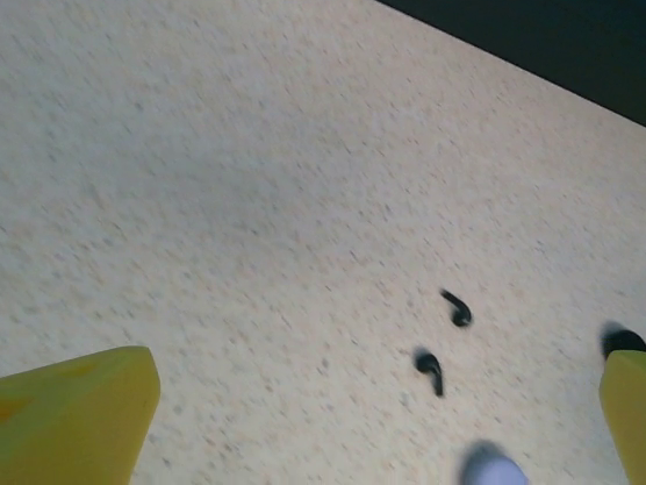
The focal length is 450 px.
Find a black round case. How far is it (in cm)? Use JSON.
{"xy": [625, 340], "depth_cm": 41.8}
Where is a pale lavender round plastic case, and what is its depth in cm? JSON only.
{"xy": [494, 469], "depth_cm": 30.8}
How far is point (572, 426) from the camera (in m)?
0.372
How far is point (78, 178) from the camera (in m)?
0.298
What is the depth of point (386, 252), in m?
0.372
